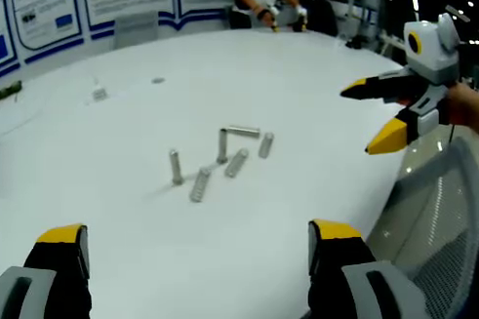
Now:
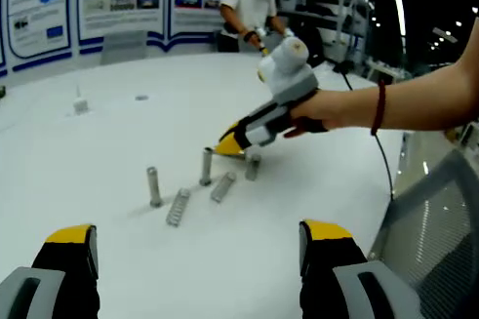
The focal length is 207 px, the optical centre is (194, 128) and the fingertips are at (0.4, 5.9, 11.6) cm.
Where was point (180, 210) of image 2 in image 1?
[202, 187]
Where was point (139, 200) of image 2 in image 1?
[161, 180]
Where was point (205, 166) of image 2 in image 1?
[221, 145]
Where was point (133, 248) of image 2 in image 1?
[158, 224]
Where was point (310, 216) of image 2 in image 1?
[321, 191]
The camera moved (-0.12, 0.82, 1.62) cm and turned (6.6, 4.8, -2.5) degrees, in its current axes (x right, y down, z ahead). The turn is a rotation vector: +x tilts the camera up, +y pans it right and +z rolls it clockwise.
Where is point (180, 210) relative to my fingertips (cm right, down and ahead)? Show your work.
Same point in image 1: (202, 187)
Lens distortion: small
With the camera's turn undone = (202, 187) rotated by (-6.6, -4.8, 2.5) degrees = (181, 214)
Disparity in y = 214 − 210 = 4 px, too small to triangulate
Depth by eye ≈ 24.0 cm
Right of the camera ≈ -1.6 cm
Down from the camera ≈ 10.1 cm
From the fingertips = (right, down, depth) − fingertips = (-1.6, 10.1, 24.0) − (0.4, 5.9, 11.6) = (-2.0, 4.2, 12.4) cm
Between the fingers? no
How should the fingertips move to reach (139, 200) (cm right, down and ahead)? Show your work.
Same point in image 1: (161, 180)
Lens distortion: small
With the camera's turn undone = (161, 180) rotated by (-6.6, -4.8, 2.5) degrees = (138, 205)
Disparity in y = 205 − 200 = 5 px, too small to triangulate
Depth by eye ≈ 25.4 cm
Right of the camera ≈ -7.1 cm
Down from the camera ≈ 9.4 cm
From the fingertips = (right, down, depth) − fingertips = (-7.1, 9.4, 25.4) − (0.4, 5.9, 11.6) = (-7.5, 3.5, 13.8) cm
Between the fingers? no
